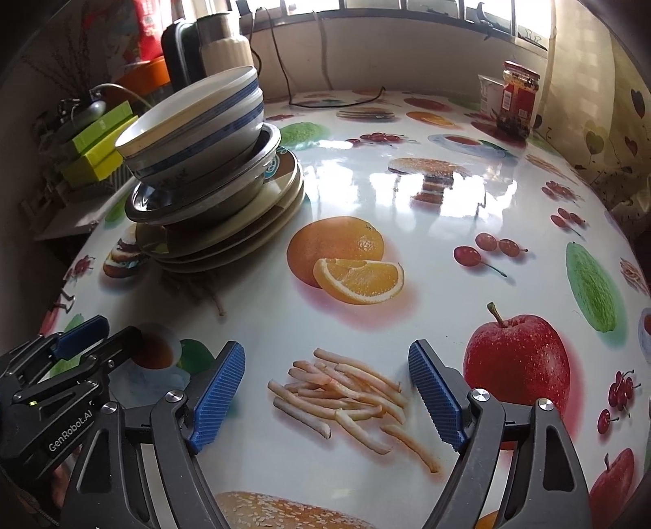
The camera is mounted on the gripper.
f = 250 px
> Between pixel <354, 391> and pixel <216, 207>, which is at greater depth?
pixel <216, 207>
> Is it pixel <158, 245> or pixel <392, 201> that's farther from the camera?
pixel <392, 201>
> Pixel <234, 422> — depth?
about 106 mm
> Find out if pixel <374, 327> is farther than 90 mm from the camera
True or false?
true
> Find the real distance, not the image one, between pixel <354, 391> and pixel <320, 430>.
about 25 mm
